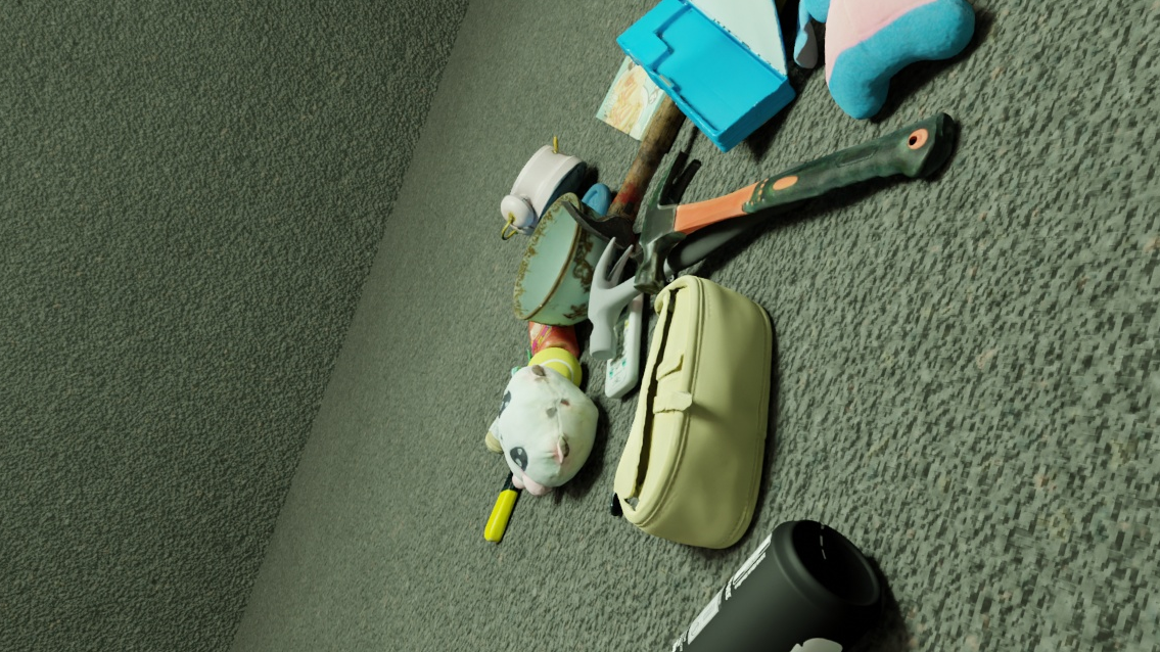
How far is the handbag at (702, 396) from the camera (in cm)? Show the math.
Opposite edges: (733, 289), (673, 542)
True span parallel to the image plane: about 22.0 cm
Apparent span = sqrt((733 - 673)^2 + (542 - 289)^2) = 260 px
Focal length: about 940 px
Distance = focal length * true span / apparent span = 940 * 22.0 / 260 = 79.5 cm
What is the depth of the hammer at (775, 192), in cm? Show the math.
Opposite edges: (638, 252), (951, 117)
True span parallel to the image plane: about 28.6 cm
Apparent span = sqrt((951 - 638)^2 + (252 - 117)^2) = 341 px
Distance = focal length * true span / apparent span = 940 * 28.6 / 341 = 78.8 cm
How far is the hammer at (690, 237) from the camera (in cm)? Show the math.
Opposite edges: (590, 355), (815, 161)
True span parallel to the image plane: about 28.9 cm
Apparent span = sqrt((815 - 590)^2 + (355 - 161)^2) = 297 px
Distance = focal length * true span / apparent span = 940 * 28.9 / 297 = 91.5 cm
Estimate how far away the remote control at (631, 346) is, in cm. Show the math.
Opposite edges: (629, 303), (621, 397)
True span parallel to the image plane: about 10.2 cm
Apparent span = sqrt((629 - 621)^2 + (397 - 303)^2) = 94 px
Distance = focal length * true span / apparent span = 940 * 10.2 / 94 = 102.0 cm
